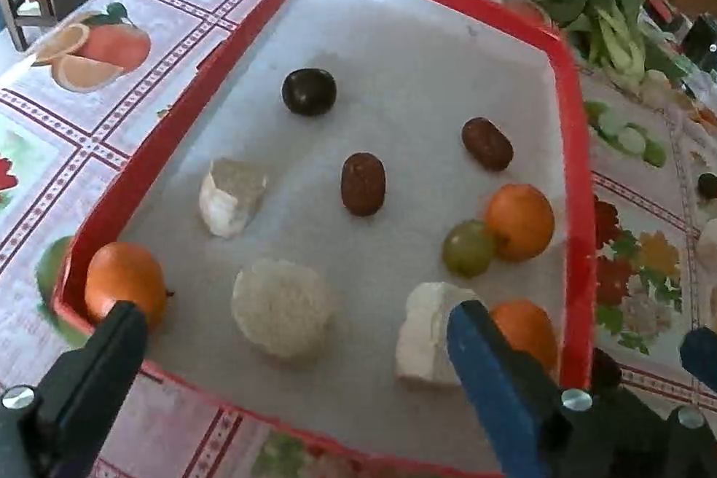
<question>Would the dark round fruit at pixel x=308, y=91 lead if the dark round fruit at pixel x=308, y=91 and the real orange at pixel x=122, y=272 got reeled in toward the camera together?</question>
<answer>no</answer>
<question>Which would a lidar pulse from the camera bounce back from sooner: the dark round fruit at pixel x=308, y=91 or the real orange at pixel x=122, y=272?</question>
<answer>the real orange</answer>
